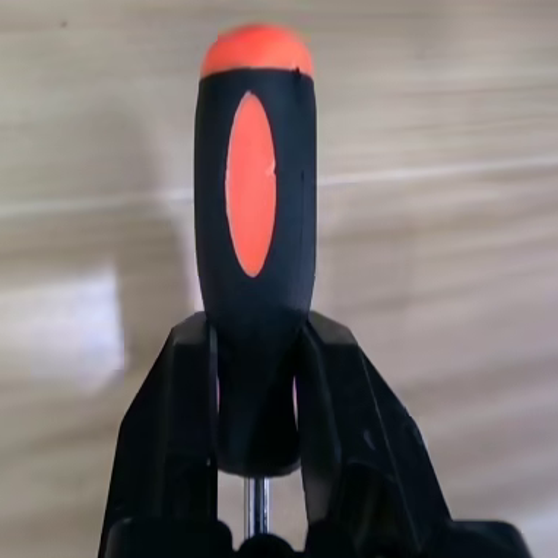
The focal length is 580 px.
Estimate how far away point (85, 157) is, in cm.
20.1
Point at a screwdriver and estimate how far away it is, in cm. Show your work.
Pixel: (256, 241)
Edges: (200, 280), (313, 280)
Size in the image = 313 − 200 = 113 px
Actual size ≈ 2.3 cm
Distance from the camera = focal length × actual size ÷ size in the image = 580 × 2.3 ÷ 113 = 11.8 cm
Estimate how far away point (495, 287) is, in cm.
22.4
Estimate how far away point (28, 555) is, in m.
0.17
